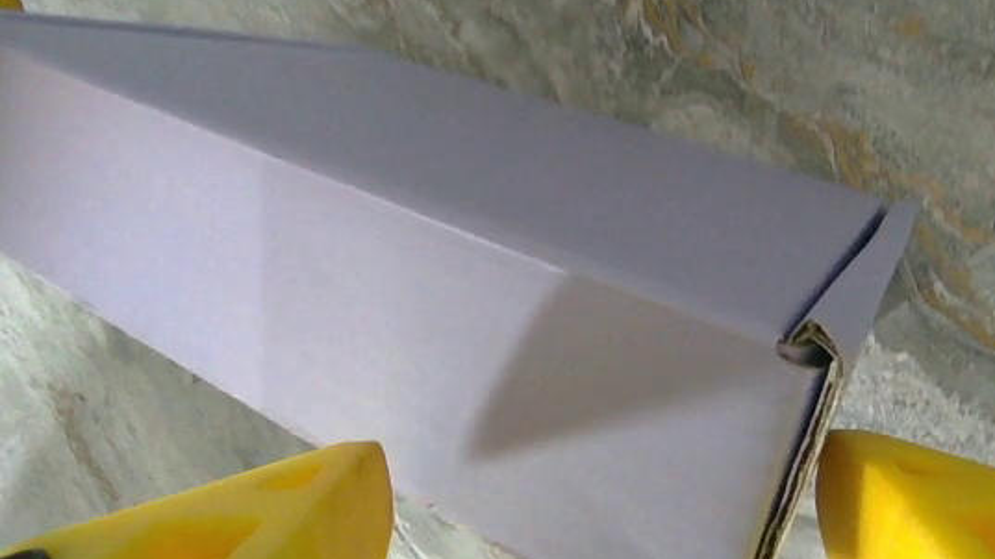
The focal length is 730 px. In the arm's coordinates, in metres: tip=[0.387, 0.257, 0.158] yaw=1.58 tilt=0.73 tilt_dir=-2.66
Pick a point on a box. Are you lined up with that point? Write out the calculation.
Box: pixel (464, 310)
Going straight down, the gripper lands at: (603, 472)
Gap right in the image ≈ -0.016 m
Gap up in the image ≈ 0.021 m
Image right, in the arm's axes = (cos(yaw), sin(yaw)) = (cos(1.58), sin(1.58)) = (-0.009, 1.000)
Image up, in the arm's axes = (-sin(yaw), cos(yaw)) = (-1.000, -0.009)
Move = gap right × image right + gap up × image up = -0.016 × (-0.009, 1.000) + 0.021 × (-1.000, -0.009) = (-0.021, -0.016) m
New position = tip + move = (0.387, 0.257) + (-0.021, -0.016) = (0.366, 0.241) m
Distance to move = √((-0.021)² + (-0.016)²) = 0.026 m
Lined up (within 0.02 m)? 0.026 ≥ 0.02, so no
